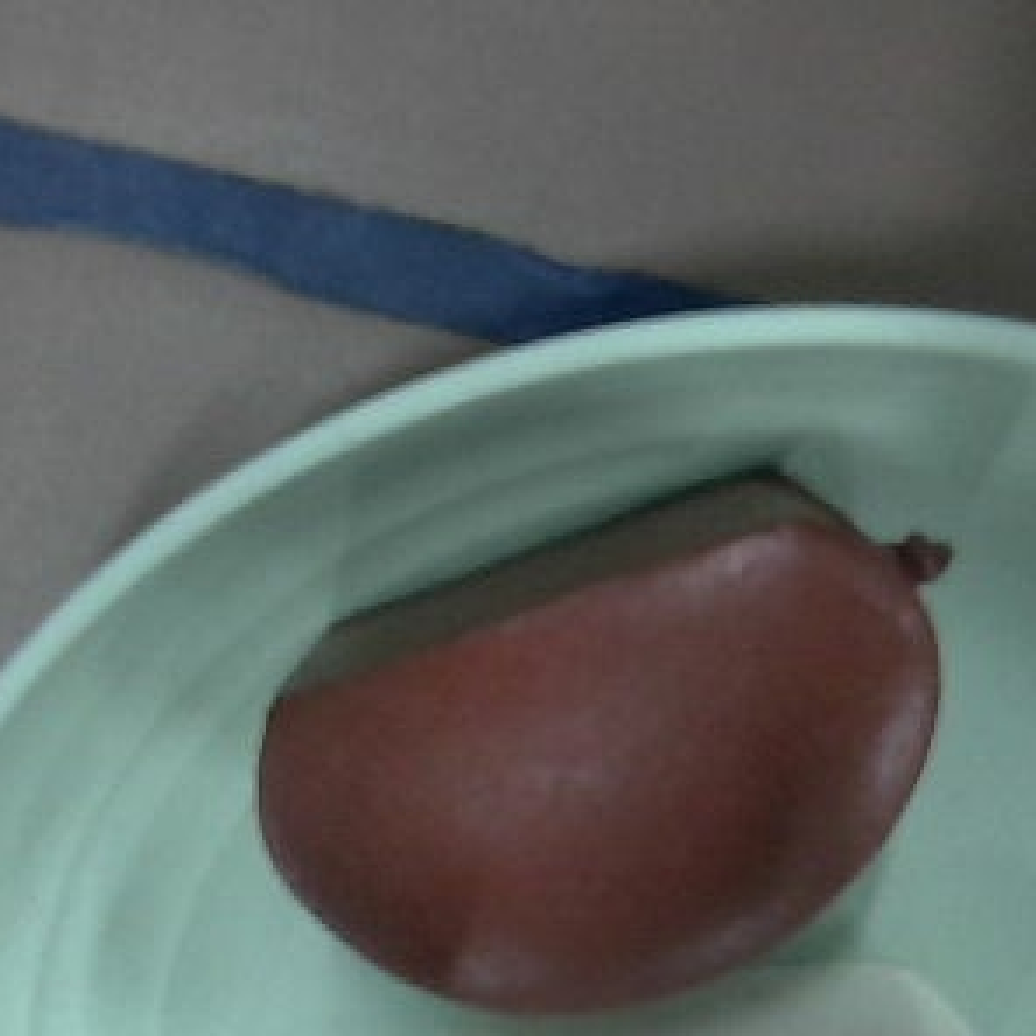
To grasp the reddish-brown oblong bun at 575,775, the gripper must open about 4.2 cm.
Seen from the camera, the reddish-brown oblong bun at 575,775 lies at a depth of 13.9 cm.
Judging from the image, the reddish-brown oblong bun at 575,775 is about 6.2 cm long.
